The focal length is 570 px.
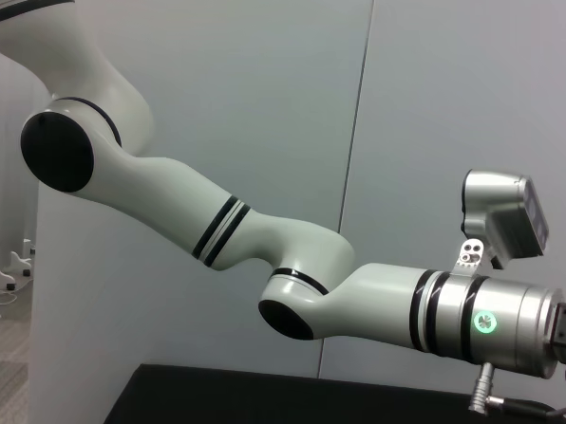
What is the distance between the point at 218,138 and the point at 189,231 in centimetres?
30.4

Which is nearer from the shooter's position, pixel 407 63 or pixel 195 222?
pixel 195 222

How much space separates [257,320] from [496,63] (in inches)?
17.74

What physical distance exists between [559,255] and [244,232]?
0.52 m

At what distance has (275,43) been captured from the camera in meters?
0.71

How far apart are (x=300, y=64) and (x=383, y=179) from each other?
0.18 m

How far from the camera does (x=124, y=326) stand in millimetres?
752

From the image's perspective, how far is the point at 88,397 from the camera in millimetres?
762

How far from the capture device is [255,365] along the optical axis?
0.77 metres

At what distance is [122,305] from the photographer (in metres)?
0.75

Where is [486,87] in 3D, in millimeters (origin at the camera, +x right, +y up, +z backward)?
(259, 158, -733)

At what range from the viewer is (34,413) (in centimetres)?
76.2

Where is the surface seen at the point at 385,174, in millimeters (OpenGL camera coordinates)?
(132, 49, -739)

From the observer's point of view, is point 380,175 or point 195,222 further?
point 380,175

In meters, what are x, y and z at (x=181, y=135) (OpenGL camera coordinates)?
(-0.126, 0.096, -0.719)

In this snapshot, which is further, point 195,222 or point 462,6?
point 462,6

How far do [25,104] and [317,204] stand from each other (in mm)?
2516

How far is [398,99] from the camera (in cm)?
72.5

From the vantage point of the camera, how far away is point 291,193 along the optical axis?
2.417ft

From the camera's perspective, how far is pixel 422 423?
26.97 inches

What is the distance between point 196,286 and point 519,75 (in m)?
0.50
